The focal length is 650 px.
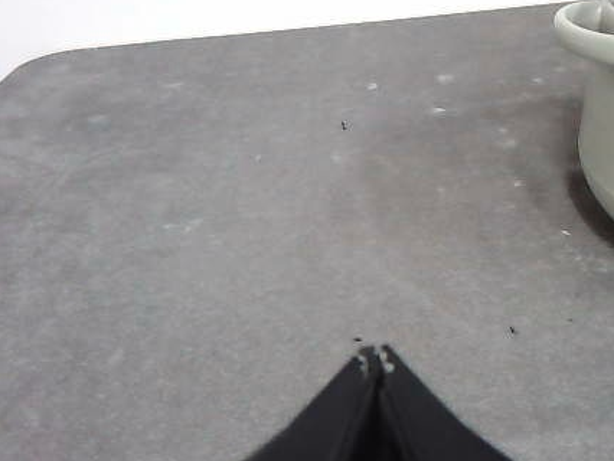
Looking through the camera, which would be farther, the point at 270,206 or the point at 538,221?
the point at 270,206

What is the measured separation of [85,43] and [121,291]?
1.591 feet

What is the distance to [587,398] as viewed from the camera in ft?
0.844

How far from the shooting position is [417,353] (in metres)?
0.293

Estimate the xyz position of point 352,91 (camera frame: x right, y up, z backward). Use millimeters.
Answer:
(40, 122, -573)

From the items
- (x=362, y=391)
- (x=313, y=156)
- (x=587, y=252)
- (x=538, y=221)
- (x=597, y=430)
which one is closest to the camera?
(x=362, y=391)

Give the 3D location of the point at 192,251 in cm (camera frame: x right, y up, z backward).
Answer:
(-6.6, -1.2, -38.7)

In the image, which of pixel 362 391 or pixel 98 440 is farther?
pixel 98 440

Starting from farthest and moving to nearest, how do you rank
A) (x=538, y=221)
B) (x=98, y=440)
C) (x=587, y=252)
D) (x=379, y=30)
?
1. (x=379, y=30)
2. (x=538, y=221)
3. (x=587, y=252)
4. (x=98, y=440)

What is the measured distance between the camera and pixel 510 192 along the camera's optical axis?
15.65 inches

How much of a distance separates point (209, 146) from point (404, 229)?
0.193 meters

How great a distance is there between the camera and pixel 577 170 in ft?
1.341

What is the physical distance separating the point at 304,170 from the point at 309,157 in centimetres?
2.0

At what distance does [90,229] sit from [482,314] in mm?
249

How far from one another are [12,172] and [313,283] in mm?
278

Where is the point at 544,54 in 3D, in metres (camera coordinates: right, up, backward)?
(0.220, 0.165, -0.594)

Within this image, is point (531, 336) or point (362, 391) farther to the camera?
point (531, 336)

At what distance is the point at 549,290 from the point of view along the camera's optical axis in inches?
12.43

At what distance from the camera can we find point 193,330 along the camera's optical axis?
1.075 feet

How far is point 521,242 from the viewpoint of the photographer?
0.352m

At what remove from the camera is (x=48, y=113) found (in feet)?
1.979

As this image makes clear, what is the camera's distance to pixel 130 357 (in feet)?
1.042

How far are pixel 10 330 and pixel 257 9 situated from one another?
506 millimetres
